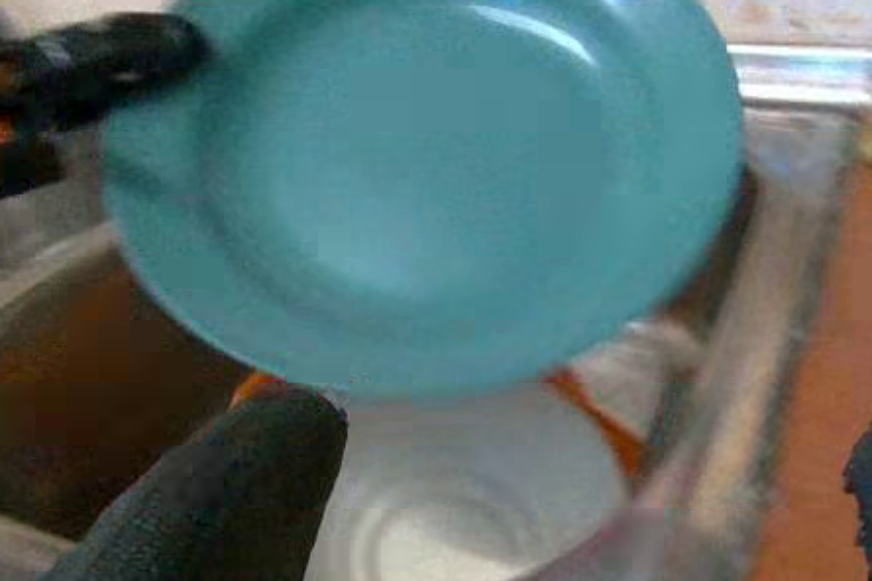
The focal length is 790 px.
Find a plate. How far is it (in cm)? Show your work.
Position in the image: (433, 138)
Endpoints: (102, 161), (744, 128)
Size in pixels = √((744 - 102)² + (161 - 128)²) = 643 px
True size ≈ 22.6 cm
Distance from the camera = focal length × true size / size in pixels = 790 × 22.6 / 643 = 27.8 cm
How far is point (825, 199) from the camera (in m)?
0.377
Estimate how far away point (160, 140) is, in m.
0.292
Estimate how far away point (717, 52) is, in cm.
29.0
